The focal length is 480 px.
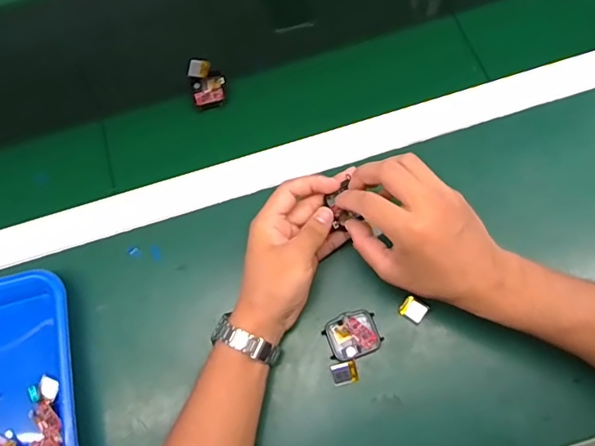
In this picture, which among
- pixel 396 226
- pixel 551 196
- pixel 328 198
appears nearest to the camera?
pixel 396 226

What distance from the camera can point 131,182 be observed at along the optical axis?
497 millimetres

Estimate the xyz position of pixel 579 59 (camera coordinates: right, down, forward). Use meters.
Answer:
(0.292, -0.170, 0.498)

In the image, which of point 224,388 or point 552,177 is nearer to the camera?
point 224,388

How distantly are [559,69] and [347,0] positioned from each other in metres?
0.85

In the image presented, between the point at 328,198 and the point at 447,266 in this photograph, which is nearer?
the point at 447,266

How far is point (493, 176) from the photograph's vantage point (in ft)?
1.55

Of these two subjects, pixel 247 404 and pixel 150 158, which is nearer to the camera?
pixel 247 404

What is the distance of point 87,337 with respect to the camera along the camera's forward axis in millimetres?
433

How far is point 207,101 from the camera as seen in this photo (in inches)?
20.14

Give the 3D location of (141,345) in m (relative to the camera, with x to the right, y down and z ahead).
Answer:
(-0.142, 0.112, 0.439)

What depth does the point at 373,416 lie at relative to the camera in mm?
407

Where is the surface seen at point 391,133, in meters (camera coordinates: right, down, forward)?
(0.098, -0.093, 0.501)

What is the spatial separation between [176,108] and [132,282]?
7.49 inches

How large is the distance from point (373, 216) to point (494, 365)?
0.585ft

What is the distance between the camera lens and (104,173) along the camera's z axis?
496 millimetres

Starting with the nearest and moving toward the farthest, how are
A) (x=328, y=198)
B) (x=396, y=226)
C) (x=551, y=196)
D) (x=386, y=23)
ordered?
1. (x=396, y=226)
2. (x=328, y=198)
3. (x=551, y=196)
4. (x=386, y=23)

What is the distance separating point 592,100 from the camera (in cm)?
47.5

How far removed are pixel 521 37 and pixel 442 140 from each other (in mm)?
294

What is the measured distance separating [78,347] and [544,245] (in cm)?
43.5

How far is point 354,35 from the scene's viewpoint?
1.27 meters

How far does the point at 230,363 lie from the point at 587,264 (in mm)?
328

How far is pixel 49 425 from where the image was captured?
0.41 meters
